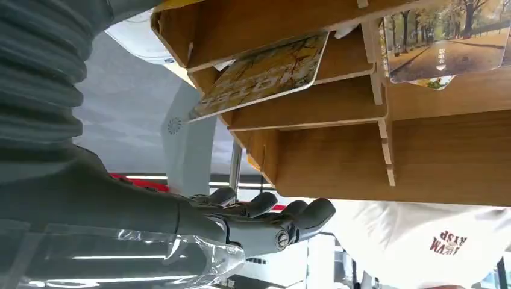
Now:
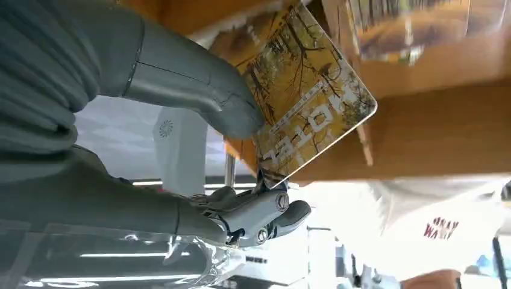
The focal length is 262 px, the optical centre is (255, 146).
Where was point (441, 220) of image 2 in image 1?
[448, 234]
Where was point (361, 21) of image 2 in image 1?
[393, 47]
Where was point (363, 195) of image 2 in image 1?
[369, 204]
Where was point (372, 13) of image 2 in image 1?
[406, 41]
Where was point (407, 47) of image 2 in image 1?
[438, 74]
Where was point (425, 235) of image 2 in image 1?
[431, 249]
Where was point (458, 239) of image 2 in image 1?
[465, 255]
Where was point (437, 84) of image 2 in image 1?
[464, 110]
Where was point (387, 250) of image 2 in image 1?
[391, 262]
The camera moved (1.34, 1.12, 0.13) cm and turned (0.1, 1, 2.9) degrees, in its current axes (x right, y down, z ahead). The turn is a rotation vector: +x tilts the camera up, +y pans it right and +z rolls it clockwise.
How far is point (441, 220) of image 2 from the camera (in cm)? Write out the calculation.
Same point in image 1: (448, 234)
Lens distortion: small
Without the rotation = (448, 234) rotated by (-0.1, -1, -2.9) degrees = (445, 224)
Shift in x = 445 - 441 = 4 px, too small to triangulate
Depth by eye: about 63.0 cm
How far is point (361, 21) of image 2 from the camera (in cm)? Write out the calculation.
Same point in image 1: (393, 47)
Lens distortion: small
Without the rotation = (393, 47) rotated by (-0.1, -1, -2.9) degrees = (382, 42)
Shift in x = 382 - 361 = 21 px
Pixels from centre = 382 - 255 = 127 px
Depth = (focal length * move right - pixels from centre * move ahead) / shift = (262 * 1.34 - 127 * 0.13) / 21 = (351.08 - 16.51) / 21 = 334.57 / 21 = 15.9 cm
